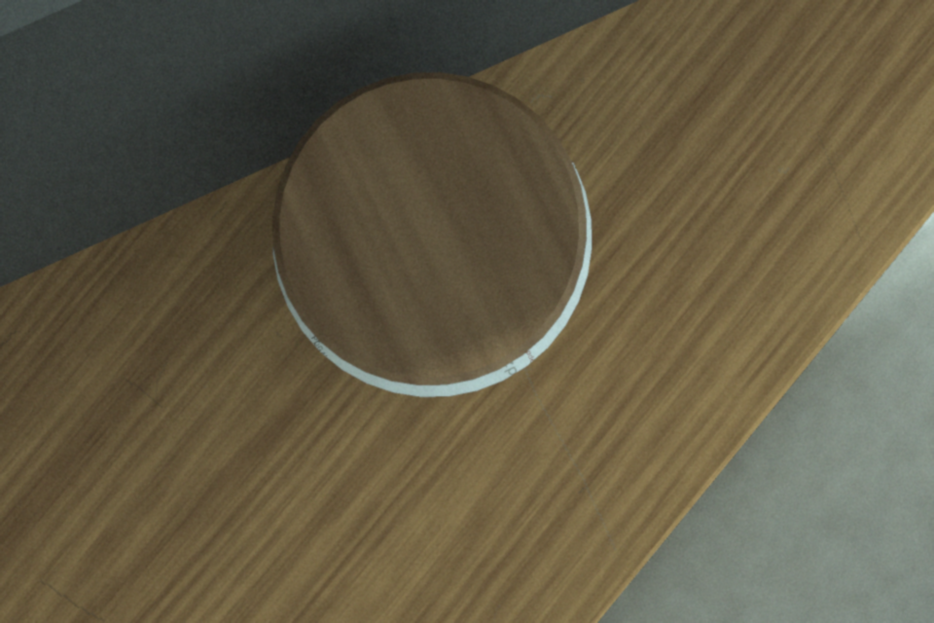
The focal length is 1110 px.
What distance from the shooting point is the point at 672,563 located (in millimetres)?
929

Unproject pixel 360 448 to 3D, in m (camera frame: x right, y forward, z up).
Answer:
(-0.034, 0.357, -0.044)

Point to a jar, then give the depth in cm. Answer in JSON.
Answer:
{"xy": [431, 235], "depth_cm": 25.1}

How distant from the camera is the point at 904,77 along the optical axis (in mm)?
363

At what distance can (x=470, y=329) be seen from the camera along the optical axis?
25.0cm

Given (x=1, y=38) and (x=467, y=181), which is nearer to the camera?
(x=1, y=38)

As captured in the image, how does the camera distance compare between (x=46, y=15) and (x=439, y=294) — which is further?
(x=439, y=294)

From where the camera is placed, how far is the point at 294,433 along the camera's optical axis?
358mm

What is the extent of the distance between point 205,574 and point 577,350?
0.14 meters

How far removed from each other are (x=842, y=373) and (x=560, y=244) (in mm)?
713

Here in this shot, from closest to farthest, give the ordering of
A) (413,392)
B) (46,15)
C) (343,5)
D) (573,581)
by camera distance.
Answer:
1. (46,15)
2. (343,5)
3. (413,392)
4. (573,581)

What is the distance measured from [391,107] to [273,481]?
0.15 m

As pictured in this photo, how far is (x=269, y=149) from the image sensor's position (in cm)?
34.0

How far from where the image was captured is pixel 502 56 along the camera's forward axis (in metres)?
0.36

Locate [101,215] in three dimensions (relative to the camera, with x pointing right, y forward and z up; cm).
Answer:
(-10.8, 32.9, 2.8)

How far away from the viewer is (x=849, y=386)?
2.821ft

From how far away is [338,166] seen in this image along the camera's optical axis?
25.2cm

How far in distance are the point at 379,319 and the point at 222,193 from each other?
0.13 meters
